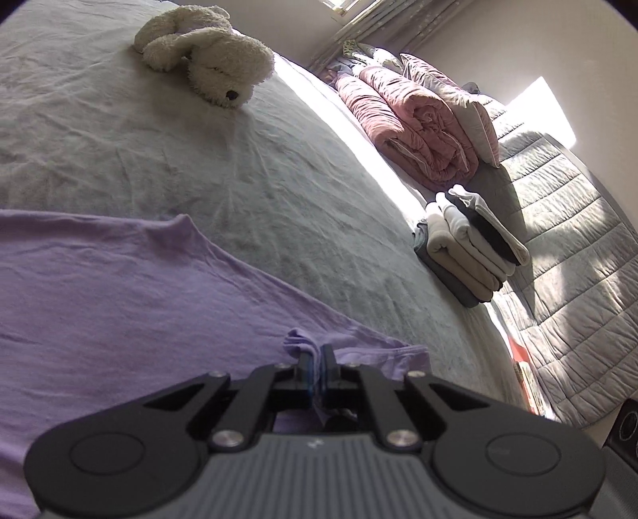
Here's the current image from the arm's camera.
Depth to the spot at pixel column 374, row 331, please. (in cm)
27.9 centimeters

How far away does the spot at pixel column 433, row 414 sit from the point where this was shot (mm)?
69 millimeters

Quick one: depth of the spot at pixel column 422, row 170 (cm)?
103.9 centimeters

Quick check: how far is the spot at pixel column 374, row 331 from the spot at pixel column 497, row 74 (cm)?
197.1 centimeters

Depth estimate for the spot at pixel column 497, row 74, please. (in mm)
1258 millimeters

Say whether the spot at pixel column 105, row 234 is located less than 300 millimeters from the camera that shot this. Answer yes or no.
Yes

